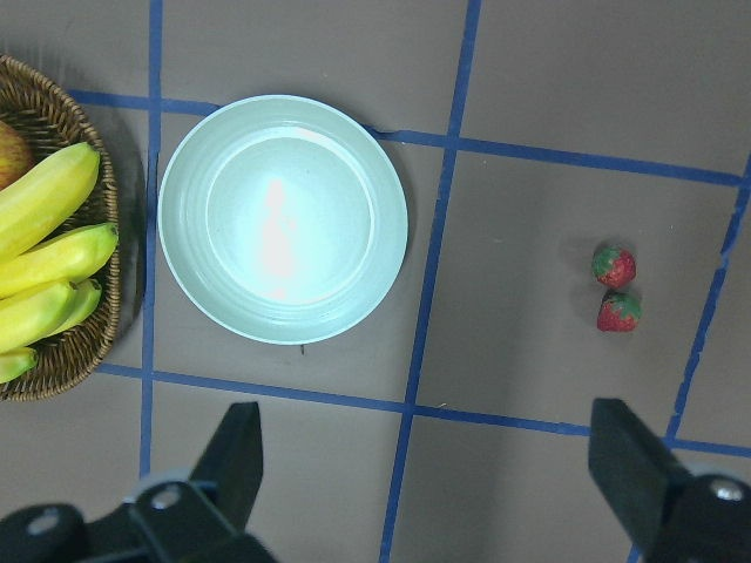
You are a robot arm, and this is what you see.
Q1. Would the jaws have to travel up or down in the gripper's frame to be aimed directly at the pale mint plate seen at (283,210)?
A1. Up

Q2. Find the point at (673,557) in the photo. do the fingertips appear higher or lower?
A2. Higher

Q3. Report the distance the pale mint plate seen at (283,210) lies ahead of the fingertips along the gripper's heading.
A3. 29.7 centimeters

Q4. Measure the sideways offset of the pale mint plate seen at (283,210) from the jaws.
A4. Left: 10.0 centimeters

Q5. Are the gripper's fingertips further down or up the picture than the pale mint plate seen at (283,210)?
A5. Down

